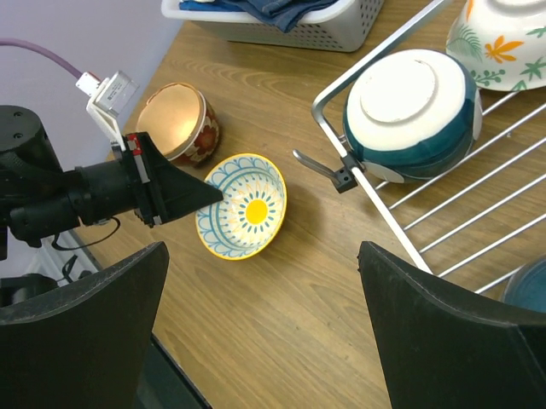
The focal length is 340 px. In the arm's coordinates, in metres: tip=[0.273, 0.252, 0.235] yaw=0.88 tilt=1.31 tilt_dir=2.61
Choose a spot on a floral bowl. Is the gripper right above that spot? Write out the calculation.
Floral bowl: pixel (240, 225)
Where the gripper would land: (383, 301)
Gap right in the image ≈ -0.157 m
Gap up in the image ≈ 0.101 m
Image right, in the arm's axes = (cos(yaw), sin(yaw)) = (cos(0.88), sin(0.88)) = (0.637, 0.771)
Image up, in the arm's axes = (-sin(yaw), cos(yaw)) = (-0.771, 0.637)
Move = gap right · image right + gap up · image up = -0.157 · (0.637, 0.771) + 0.101 · (-0.771, 0.637) = (-0.178, -0.057) m
Goal = tip + move = (0.273, 0.252) + (-0.178, -0.057) = (0.095, 0.195) m
Distance to move = √((-0.178)² + (-0.057)²) = 0.187 m
Lined up (within 0.02 m)? 0.187 ≥ 0.02, so no
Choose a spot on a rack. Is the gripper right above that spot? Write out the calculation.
Rack: pixel (353, 169)
Where the gripper would land: (383, 301)
Gap right in the image ≈ 0.006 m (measured parallel to the ground, though from here the point appears left of the landing spot)
Gap up in the image ≈ 0.107 m
Image right, in the arm's axes = (cos(yaw), sin(yaw)) = (cos(0.88), sin(0.88)) = (0.637, 0.771)
Image up, in the arm's axes = (-sin(yaw), cos(yaw)) = (-0.771, 0.637)
Move = gap right · image right + gap up · image up = 0.006 · (0.637, 0.771) + 0.107 · (-0.771, 0.637) = (-0.079, 0.073) m
Goal = tip + move = (0.273, 0.252) + (-0.079, 0.073) = (0.194, 0.325) m
Distance to move = √((-0.079)² + 0.073²) = 0.108 m
Lined up (within 0.02 m)? 0.108 ≥ 0.02, so no
